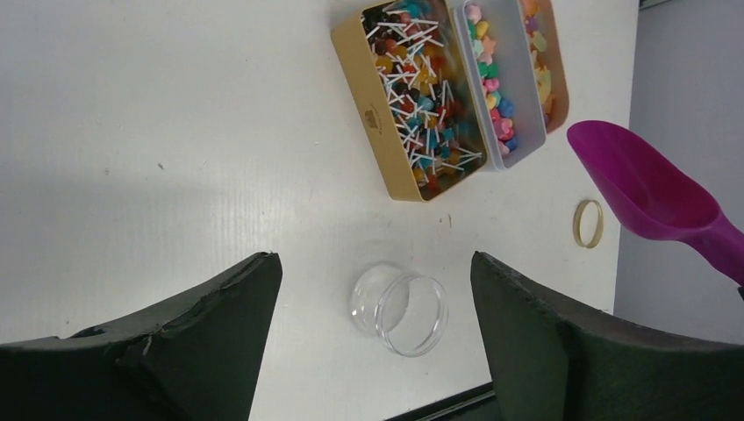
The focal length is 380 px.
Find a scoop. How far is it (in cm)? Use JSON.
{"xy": [665, 208], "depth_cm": 28.1}
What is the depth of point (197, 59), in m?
0.303
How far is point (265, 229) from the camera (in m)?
0.344
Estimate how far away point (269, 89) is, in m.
0.338
